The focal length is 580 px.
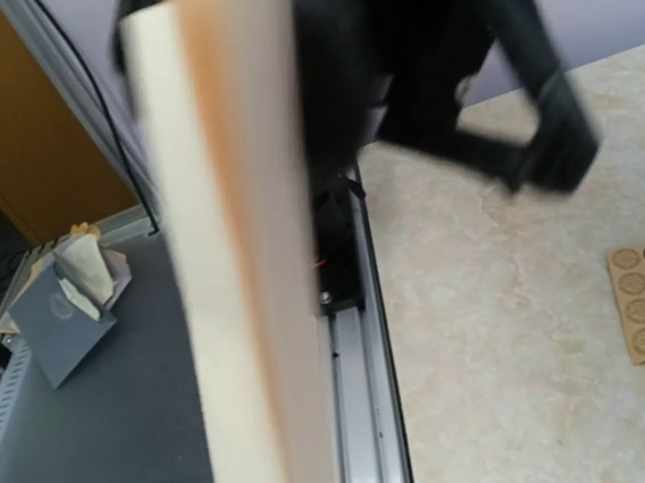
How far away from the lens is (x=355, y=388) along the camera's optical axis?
1.572 ft

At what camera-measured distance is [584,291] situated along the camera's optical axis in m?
0.455

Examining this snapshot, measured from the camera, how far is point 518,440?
0.391 metres

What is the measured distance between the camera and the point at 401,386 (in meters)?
0.465

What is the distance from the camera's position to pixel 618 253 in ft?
1.517

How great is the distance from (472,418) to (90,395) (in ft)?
1.364

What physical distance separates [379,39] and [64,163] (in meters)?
1.498

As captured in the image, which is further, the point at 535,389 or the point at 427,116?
the point at 535,389

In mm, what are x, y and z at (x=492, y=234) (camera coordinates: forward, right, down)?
(544, 163, -7)

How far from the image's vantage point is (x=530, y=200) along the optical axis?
0.556 m

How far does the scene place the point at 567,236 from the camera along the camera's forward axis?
504 mm

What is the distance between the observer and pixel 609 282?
0.451m

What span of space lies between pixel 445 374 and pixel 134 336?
1.217 feet

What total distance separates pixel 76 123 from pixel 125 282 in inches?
33.72

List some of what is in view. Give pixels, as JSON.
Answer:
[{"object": "letter", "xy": [240, 286]}]

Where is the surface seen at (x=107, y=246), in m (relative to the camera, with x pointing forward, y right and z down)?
(0.818, -0.315, 0.008)

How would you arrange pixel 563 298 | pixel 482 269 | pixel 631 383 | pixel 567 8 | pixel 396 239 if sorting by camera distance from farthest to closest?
pixel 567 8 → pixel 396 239 → pixel 482 269 → pixel 563 298 → pixel 631 383

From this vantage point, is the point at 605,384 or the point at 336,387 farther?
the point at 336,387
